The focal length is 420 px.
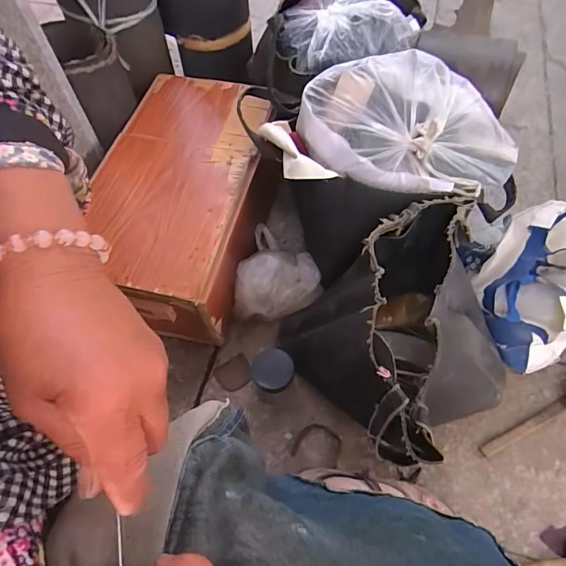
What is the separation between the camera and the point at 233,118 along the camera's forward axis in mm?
730

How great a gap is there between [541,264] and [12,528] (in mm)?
691

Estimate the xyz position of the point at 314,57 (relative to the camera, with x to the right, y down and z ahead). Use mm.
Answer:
(51, -364, 678)

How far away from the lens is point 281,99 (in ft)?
2.22

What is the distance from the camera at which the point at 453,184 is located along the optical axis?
58.1 cm

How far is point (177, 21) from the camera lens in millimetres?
1058

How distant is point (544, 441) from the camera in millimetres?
631

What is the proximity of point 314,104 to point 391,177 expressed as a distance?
0.15m

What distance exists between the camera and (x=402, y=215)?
53.9 centimetres

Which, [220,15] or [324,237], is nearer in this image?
[324,237]

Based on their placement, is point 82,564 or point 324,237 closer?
point 82,564

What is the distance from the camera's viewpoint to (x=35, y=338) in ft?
0.60

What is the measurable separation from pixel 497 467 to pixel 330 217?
446 mm

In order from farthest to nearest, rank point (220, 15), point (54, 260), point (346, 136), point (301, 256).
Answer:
point (220, 15), point (301, 256), point (346, 136), point (54, 260)

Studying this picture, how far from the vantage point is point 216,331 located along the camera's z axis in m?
0.65

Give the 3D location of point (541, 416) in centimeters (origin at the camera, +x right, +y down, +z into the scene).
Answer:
(39.8, 20.5, 64.8)

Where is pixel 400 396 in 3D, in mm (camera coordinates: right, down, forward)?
(127, 123, 456)

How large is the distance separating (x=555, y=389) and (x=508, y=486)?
0.18 meters

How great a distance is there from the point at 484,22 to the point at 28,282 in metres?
1.33

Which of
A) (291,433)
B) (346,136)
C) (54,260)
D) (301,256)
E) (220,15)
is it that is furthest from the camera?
(220,15)

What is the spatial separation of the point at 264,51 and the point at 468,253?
61.5cm

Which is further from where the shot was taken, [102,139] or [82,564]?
[102,139]

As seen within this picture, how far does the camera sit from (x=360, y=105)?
0.58m
